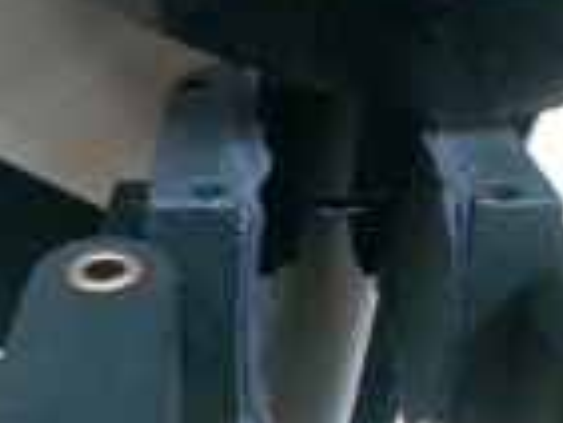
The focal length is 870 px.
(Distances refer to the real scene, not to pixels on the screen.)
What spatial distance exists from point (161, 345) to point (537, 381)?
34 mm

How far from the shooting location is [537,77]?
84mm

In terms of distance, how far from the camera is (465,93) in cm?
8.3

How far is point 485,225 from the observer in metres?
0.077

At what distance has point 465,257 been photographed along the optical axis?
79 mm

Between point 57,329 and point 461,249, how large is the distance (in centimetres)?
3.6

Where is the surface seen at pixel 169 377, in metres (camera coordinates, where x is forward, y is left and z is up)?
(0.062, 0.008, -0.011)

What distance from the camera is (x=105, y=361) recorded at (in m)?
0.063

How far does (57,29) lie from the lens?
228mm

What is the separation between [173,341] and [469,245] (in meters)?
0.028

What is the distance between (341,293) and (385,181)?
0.015m

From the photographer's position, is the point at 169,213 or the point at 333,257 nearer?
the point at 169,213

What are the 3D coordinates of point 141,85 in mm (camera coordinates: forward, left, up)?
(215, 35, 32)

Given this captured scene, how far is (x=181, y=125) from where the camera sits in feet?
0.301

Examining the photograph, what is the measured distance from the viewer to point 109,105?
0.209 meters

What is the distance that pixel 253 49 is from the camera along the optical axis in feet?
0.255

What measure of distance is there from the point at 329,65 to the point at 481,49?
14 mm

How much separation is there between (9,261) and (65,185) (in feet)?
0.104

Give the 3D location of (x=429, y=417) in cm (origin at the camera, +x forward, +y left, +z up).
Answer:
(8.7, -1.4, -2.0)
